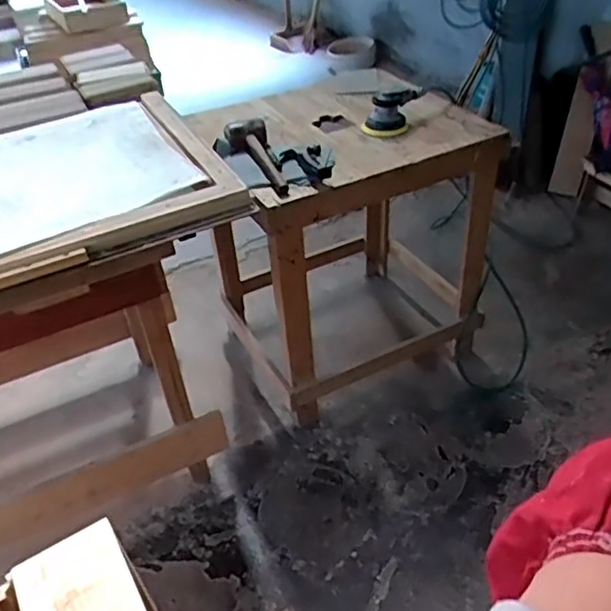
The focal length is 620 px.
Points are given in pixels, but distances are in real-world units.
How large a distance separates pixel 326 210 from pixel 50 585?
0.98 m

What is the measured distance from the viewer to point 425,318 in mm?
2075

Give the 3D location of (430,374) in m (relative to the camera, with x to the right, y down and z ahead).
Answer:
(0.377, 0.207, 1.859)

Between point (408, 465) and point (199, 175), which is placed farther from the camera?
point (408, 465)

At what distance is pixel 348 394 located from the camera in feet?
5.77

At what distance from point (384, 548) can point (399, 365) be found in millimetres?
557

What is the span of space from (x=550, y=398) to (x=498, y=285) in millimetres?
369

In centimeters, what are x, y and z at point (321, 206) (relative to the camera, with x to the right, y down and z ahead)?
(3.5, -21.8, 136.1)

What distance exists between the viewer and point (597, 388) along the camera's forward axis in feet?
5.69

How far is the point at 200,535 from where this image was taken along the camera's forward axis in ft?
5.03

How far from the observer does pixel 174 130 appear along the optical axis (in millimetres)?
1441

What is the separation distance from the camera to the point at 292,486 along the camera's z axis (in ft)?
5.29

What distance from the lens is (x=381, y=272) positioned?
2.24m

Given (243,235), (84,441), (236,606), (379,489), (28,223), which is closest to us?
(28,223)

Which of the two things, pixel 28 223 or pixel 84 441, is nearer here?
pixel 28 223

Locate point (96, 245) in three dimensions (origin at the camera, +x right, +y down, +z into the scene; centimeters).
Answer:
(-37.8, -10.8, 111.2)

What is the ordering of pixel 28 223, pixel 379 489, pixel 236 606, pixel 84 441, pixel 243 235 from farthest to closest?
pixel 243 235 > pixel 84 441 > pixel 379 489 > pixel 236 606 > pixel 28 223

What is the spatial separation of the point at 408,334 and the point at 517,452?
57.8 cm

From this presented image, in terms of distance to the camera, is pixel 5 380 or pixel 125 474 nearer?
pixel 125 474

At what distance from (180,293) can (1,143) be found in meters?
0.83

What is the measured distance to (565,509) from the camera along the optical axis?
0.28m

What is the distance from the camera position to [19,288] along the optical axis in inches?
42.77

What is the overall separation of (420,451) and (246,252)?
1.11 meters
